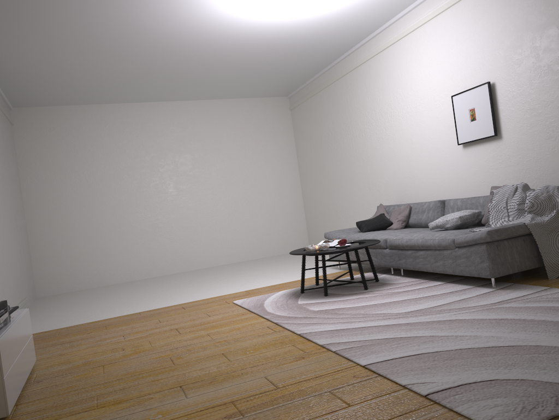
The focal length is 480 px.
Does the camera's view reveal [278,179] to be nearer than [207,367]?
No

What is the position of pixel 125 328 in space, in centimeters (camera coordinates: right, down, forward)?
(-160, 109, 448)

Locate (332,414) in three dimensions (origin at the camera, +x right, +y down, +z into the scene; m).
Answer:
(0.14, 0.86, 2.05)

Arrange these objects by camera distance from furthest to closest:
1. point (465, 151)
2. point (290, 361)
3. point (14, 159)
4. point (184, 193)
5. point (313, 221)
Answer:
point (313, 221) → point (184, 193) → point (14, 159) → point (465, 151) → point (290, 361)

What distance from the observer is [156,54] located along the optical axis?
655 centimetres

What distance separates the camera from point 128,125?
8.82 metres

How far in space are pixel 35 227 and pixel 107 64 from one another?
130 inches

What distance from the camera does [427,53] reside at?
19.6 ft

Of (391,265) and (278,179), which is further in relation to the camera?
(278,179)

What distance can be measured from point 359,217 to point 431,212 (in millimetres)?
2394

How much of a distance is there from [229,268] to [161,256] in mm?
1338

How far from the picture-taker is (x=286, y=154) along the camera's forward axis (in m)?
9.99

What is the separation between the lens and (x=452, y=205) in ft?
17.8

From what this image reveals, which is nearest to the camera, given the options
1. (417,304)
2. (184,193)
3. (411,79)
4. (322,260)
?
(417,304)

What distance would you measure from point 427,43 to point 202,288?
4.26 m

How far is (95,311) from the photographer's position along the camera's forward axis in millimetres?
5804

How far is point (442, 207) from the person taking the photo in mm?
5585

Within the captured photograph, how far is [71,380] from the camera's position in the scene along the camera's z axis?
306 centimetres

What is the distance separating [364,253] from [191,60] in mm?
3766

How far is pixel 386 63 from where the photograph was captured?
6781 millimetres

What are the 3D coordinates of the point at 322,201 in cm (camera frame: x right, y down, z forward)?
(46, -17, 921)

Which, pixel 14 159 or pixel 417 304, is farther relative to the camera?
pixel 14 159

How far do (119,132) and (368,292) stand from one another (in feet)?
20.2
